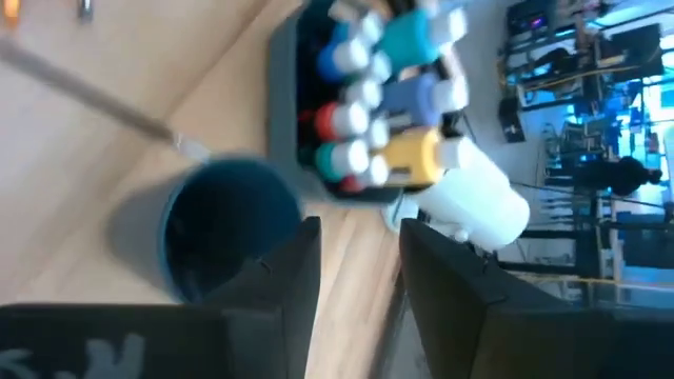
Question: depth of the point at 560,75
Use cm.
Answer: 382.7

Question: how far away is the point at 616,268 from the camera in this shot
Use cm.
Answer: 242.2

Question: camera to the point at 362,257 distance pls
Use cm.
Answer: 45.2

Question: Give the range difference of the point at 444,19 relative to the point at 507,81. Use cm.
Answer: -387.8

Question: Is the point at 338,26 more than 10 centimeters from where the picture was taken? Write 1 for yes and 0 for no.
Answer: 1

